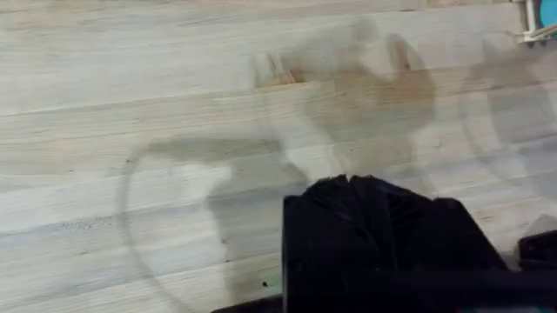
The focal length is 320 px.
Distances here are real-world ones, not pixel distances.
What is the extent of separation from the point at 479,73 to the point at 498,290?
19.76 inches

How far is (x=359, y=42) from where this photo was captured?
0.46 metres

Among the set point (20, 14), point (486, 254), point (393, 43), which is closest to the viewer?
point (486, 254)

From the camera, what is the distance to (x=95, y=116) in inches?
15.65

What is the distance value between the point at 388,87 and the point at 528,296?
40.9cm

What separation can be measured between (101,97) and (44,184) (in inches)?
4.96

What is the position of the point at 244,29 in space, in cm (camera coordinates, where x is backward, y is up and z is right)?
(-43.2, 17.8, -4.3)

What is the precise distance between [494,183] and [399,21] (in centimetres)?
29.7

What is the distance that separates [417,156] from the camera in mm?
480

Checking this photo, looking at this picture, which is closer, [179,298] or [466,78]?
[179,298]

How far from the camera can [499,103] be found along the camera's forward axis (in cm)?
50.7

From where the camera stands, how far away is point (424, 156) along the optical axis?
18.97 inches

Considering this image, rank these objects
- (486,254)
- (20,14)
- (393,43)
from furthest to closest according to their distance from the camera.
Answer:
(393,43) > (20,14) > (486,254)

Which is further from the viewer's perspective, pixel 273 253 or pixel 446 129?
pixel 446 129

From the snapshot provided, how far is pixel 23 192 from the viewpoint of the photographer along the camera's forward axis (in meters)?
0.38

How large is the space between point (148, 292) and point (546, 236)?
608 mm

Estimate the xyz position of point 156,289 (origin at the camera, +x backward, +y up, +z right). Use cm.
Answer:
(-41.1, -16.8, -15.5)

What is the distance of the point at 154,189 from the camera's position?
0.41 meters

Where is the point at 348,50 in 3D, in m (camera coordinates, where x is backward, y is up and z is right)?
(-0.460, 0.158, 0.105)

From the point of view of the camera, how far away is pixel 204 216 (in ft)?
1.39

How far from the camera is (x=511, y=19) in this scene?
0.51 metres

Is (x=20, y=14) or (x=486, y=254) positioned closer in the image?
(x=486, y=254)

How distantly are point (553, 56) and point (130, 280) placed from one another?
0.73m
